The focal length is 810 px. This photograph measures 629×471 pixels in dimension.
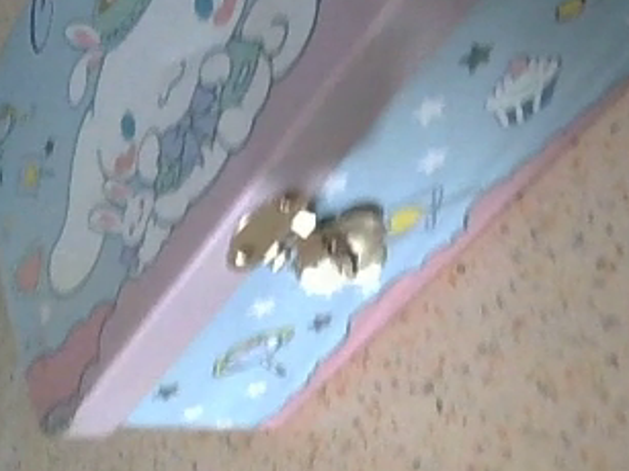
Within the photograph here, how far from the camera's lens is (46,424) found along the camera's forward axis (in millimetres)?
197

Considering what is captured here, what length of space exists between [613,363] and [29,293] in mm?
148

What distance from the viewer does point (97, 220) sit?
0.19 m

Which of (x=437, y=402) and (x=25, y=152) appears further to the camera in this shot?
(x=25, y=152)

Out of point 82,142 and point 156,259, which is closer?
point 156,259

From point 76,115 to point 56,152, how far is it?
0.01m

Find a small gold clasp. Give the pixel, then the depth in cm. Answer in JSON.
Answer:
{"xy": [310, 242], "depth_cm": 17.3}

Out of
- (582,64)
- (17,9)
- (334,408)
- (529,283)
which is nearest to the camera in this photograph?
(582,64)

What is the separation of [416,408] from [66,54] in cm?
13.3

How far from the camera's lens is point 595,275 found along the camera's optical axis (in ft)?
0.59

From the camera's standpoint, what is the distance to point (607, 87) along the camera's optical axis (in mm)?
179

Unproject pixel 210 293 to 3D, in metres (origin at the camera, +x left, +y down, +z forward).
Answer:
(0.023, 0.013, 0.174)

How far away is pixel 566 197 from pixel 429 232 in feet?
0.11

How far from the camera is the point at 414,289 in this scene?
212 millimetres

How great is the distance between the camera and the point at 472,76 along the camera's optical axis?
0.16 m

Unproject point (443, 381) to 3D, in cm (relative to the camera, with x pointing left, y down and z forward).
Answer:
(-3.3, 3.8, 20.4)

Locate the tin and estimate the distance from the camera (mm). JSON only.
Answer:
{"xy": [201, 72], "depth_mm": 171}

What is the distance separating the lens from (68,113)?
0.21 meters

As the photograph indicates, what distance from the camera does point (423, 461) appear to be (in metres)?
0.20
